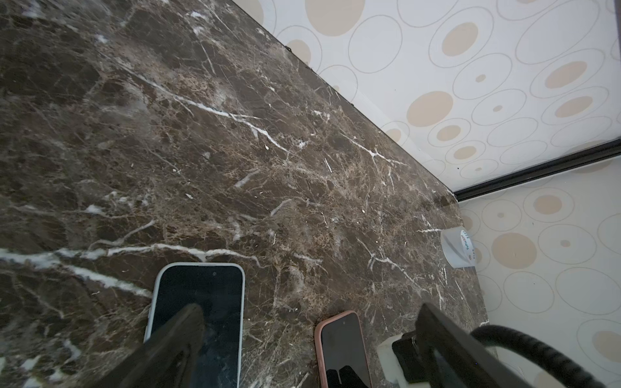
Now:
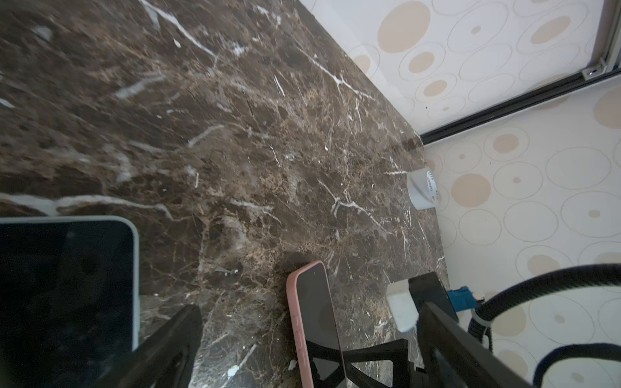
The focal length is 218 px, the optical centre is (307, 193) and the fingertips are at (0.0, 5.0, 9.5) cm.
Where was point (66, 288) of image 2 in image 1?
[212, 307]
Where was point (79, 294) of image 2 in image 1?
[217, 312]
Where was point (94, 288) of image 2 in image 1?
[224, 310]
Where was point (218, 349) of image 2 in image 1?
[283, 369]
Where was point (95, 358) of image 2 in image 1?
[220, 355]
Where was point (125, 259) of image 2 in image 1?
[238, 292]
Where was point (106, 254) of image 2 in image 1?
[229, 288]
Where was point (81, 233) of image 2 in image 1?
[218, 273]
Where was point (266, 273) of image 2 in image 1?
[317, 314]
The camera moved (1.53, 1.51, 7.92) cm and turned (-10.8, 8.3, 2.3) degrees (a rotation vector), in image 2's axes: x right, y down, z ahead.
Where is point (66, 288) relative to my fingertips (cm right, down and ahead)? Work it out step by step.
Match in image 1: (212, 307)
Lens distortion: small
With the camera's turn undone = (212, 307) rotated by (10.8, -8.3, -2.3) degrees = (185, 269)
Parallax in x = 185 - 66 = 119 px
Pixels from centre = 185 - 307 = -122 px
Depth = (focal length * move right - pixels from centre * move ahead) / parallax = (218 * 1.53 - (-122) * 7.92) / 119 = (333.54 - (-966.24)) / 119 = 1299.78 / 119 = 10.9 cm
Right of the camera ≈ -12.2 cm
Down from the camera ≈ 4.5 cm
Offset = (right, down, depth) - fingertips = (-12.2, 4.5, 10.9) - (0.0, 5.0, 9.5) = (-12.2, -0.5, 1.4) cm
Between the fingers? no
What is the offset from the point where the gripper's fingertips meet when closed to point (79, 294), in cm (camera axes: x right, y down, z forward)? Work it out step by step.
Match in image 1: (217, 312)
Lens distortion: small
With the camera's turn undone = (217, 312) rotated by (10.8, -8.3, -2.3) degrees = (191, 273)
Parallax in x = 191 - 79 = 112 px
Pixels from centre = 191 - 307 = -116 px
Depth = (focal length * move right - pixels from centre * move ahead) / parallax = (218 * 1.53 - (-116) * 7.92) / 112 = (333.54 - (-918.72)) / 112 = 1252.26 / 112 = 11.2 cm
Right of the camera ≈ -11.8 cm
Down from the camera ≈ 4.9 cm
Offset = (right, down, depth) - fingertips = (-11.8, 4.9, 11.2) - (0.0, 5.0, 9.5) = (-11.8, -0.1, 1.7) cm
Between the fingers? no
